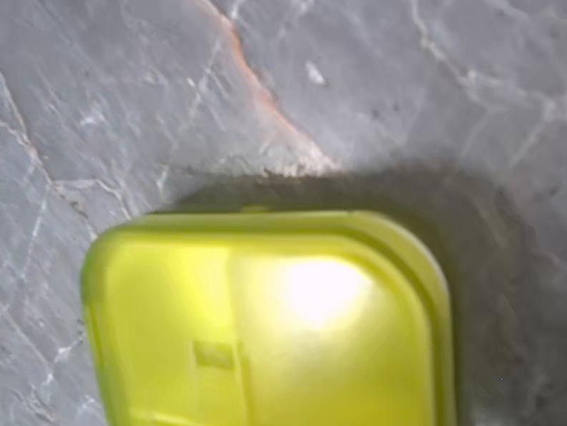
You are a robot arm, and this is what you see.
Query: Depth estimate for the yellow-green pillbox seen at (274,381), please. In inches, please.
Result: It's about 3.1 inches away.
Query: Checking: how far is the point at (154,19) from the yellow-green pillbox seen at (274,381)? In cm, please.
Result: Around 6.7 centimetres.
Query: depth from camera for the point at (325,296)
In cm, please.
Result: Roughly 7.2 centimetres from the viewpoint.
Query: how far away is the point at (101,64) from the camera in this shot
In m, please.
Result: Its depth is about 0.107 metres.
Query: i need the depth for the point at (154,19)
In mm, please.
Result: Somewhere near 98 millimetres.
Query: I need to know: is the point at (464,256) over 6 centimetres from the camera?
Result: Yes.
